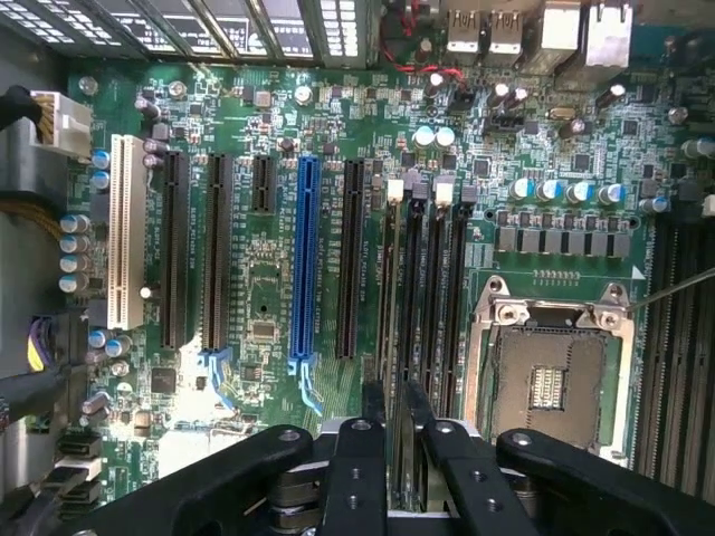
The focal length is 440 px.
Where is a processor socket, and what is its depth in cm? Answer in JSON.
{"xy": [553, 374], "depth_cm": 20.3}
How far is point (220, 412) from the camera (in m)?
0.208
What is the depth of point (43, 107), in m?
0.173
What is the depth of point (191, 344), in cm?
20.6
